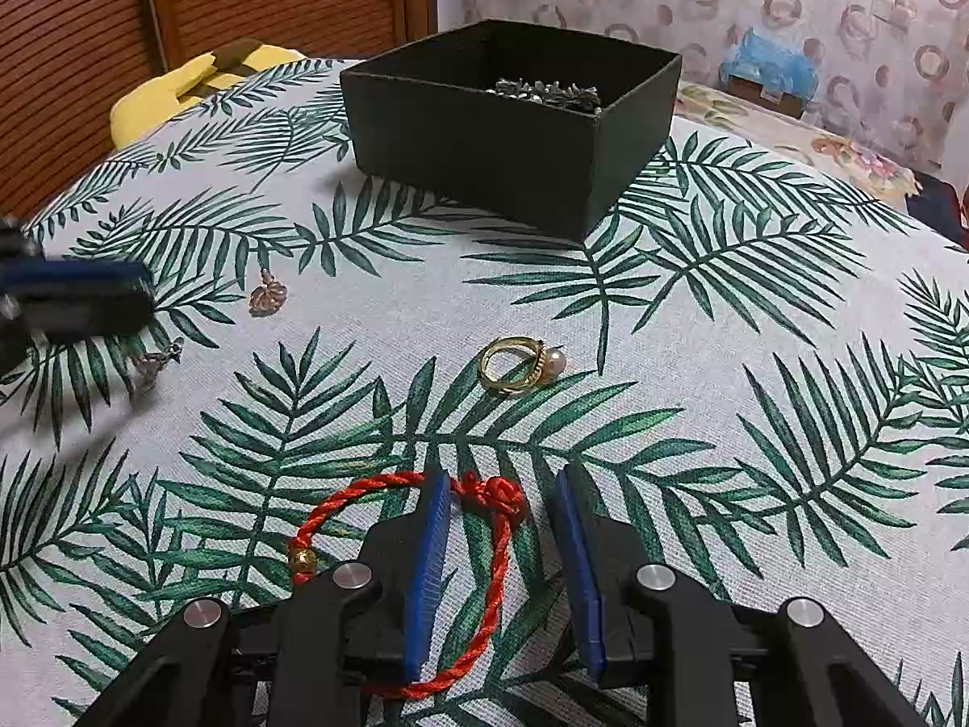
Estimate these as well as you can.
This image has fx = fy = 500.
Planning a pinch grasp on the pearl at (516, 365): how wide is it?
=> 0.028 meters
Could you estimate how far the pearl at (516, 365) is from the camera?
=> 0.157 meters
